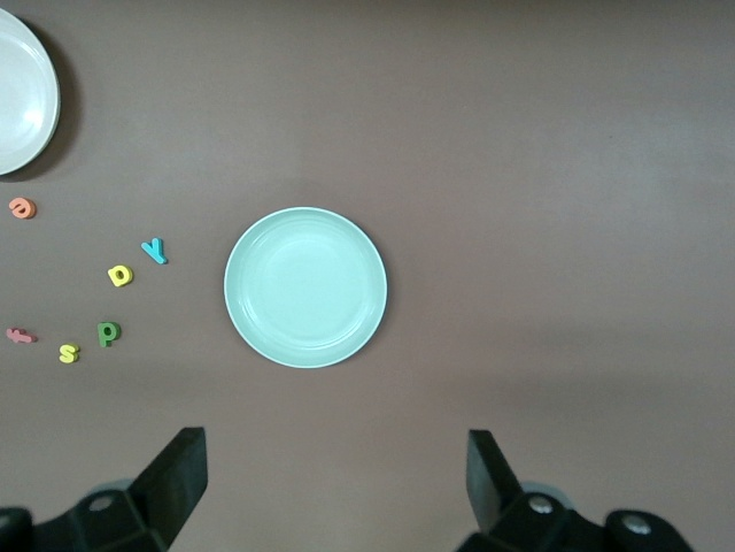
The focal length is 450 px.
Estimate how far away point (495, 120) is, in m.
0.536
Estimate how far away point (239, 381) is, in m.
0.588
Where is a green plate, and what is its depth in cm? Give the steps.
Pixel: (307, 289)
Endpoints: (224, 288), (387, 288)
Apparent span = 387 − 224 = 163 px
Real span ≈ 20.0 cm
Depth = focal length × real span / apparent span = 450 × 20.0 / 163 = 55.2 cm
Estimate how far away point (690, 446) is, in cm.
58.2
